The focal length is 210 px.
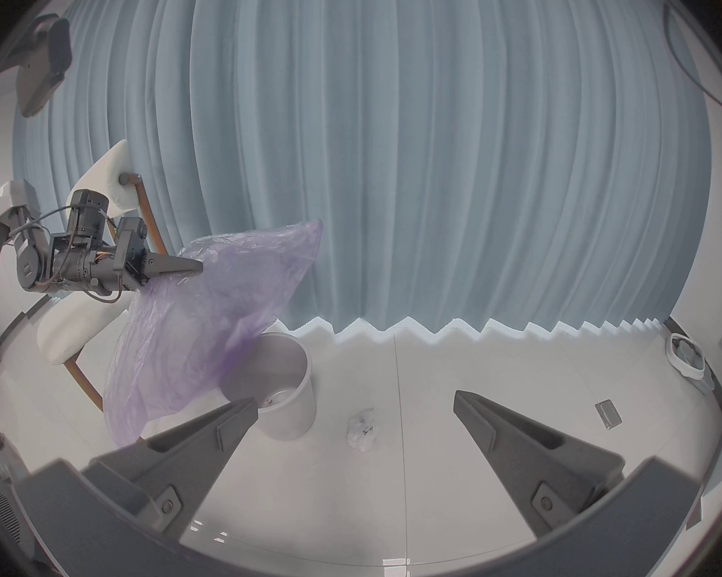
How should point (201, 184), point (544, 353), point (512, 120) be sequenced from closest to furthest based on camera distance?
1. point (512, 120)
2. point (201, 184)
3. point (544, 353)

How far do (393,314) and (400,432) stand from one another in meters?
0.412

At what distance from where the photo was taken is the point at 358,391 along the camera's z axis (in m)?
0.611

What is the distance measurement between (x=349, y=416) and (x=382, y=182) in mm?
653

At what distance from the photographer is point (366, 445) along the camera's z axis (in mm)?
466

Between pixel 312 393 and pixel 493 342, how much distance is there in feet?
2.215

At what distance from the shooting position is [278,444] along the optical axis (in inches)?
18.52

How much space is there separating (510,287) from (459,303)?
20.4cm

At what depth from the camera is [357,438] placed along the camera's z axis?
18.43 inches

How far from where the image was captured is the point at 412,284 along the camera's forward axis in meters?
0.772

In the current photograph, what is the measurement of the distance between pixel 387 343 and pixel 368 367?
0.128 m

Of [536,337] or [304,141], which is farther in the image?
[536,337]

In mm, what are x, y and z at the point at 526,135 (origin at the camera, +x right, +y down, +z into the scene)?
(459, -429, 430)

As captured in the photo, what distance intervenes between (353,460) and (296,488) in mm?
157

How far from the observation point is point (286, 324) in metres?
0.844

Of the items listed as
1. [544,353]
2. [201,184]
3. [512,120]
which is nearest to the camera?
[512,120]

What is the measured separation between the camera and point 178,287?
0.220 m

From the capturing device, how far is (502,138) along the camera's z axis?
456mm

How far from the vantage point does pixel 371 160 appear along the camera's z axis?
547mm

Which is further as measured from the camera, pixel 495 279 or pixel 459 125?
pixel 495 279

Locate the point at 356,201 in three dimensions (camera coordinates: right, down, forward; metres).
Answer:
(-0.014, -0.266, 0.629)

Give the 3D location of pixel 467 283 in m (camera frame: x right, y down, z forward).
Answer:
(0.378, -0.018, 0.718)
